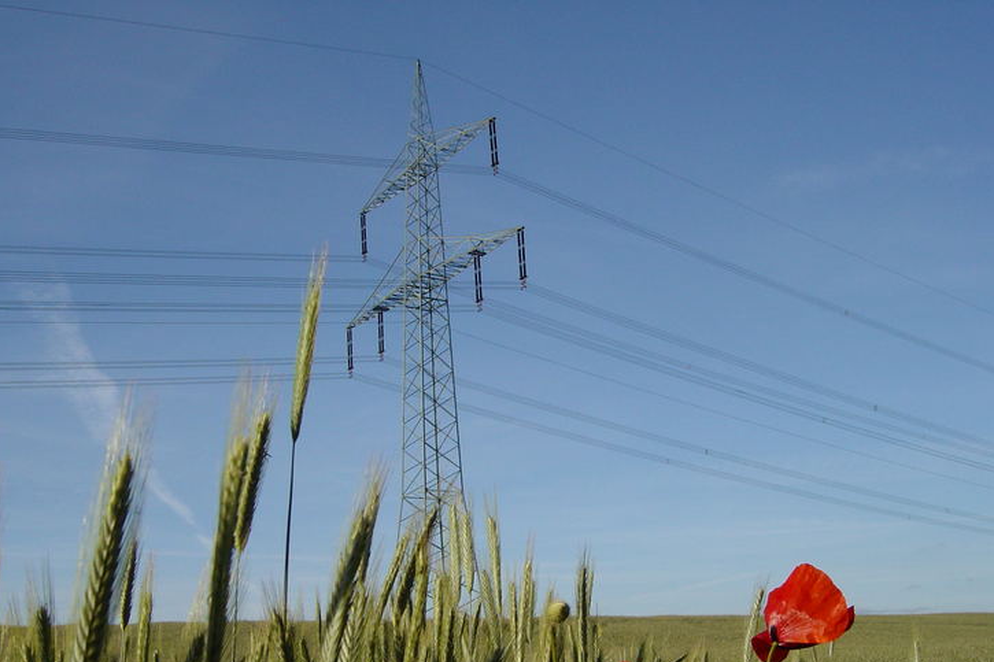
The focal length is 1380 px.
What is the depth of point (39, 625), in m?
0.562
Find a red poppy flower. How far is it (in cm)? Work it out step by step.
Pixel: (802, 614)
Opposite edges: (757, 655), (835, 585)
Span in pixels = sqrt((835 - 757)^2 + (655 - 585)^2) = 105 px
Actual span: about 6.3 cm
Depth = focal length * actual span / span in pixels = 1380 * 6.3 / 105 = 82.8 cm
